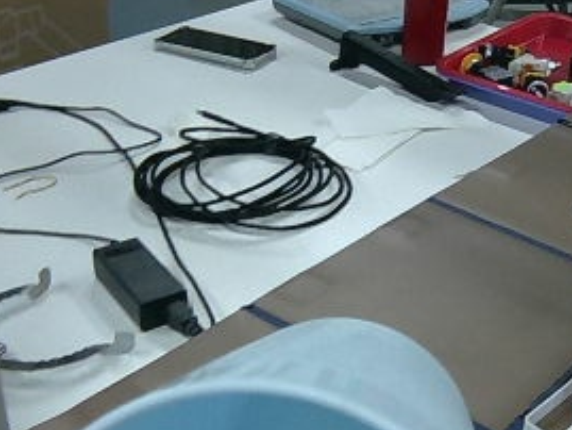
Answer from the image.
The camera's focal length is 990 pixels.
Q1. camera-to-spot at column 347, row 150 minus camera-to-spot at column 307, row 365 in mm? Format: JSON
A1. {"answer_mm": 1005}

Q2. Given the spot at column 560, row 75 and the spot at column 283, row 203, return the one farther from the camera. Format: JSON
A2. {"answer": "spot at column 560, row 75"}

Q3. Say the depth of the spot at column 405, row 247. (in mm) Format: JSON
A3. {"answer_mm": 850}

